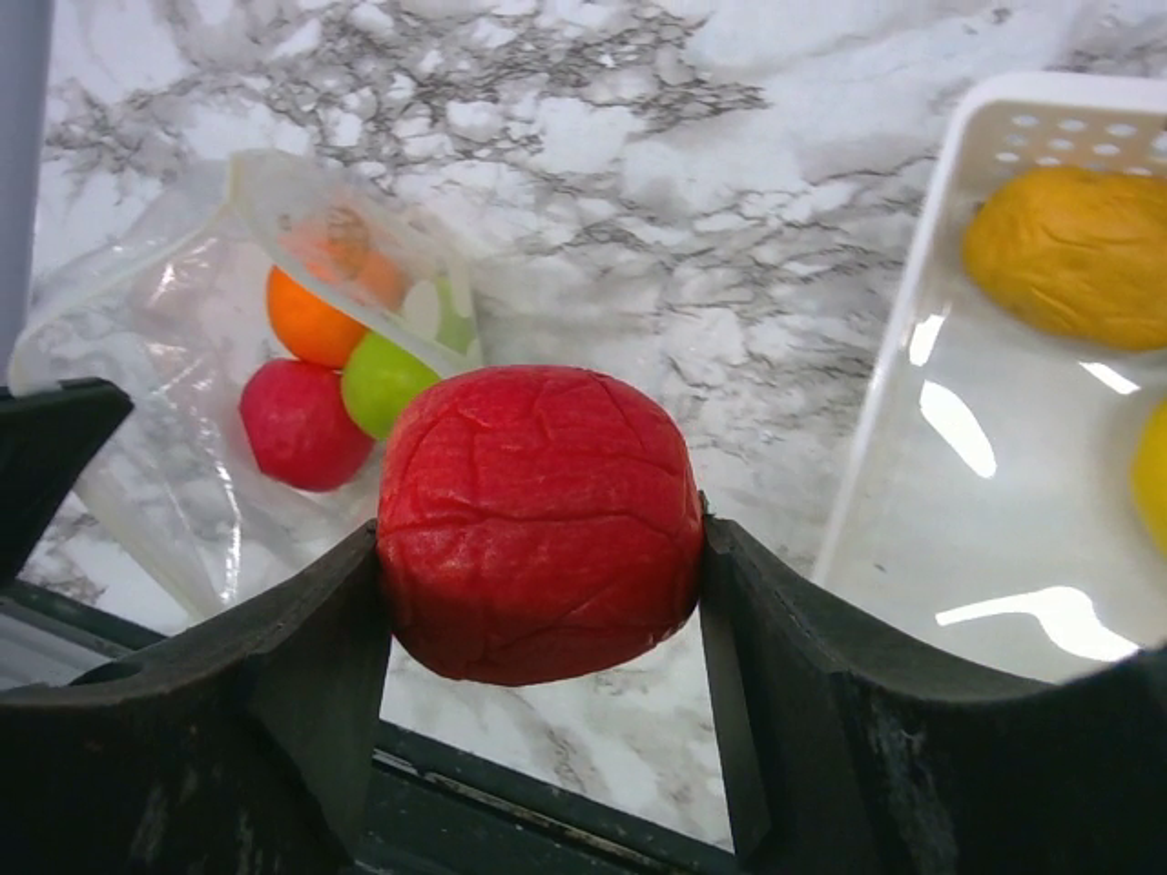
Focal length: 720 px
To fit around the red fruit at [540, 509], the fingers should spread 5.6 centimeters.
The distance from the camera to the white basket is 31.7 centimeters.
The 3D distance between the red fruit at [540, 509] and the white basket at [987, 533] comes to 27.6 centimeters.
